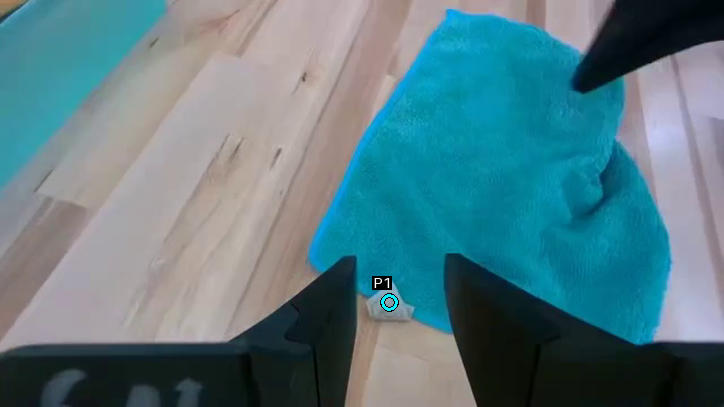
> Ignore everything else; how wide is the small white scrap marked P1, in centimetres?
1.8 cm
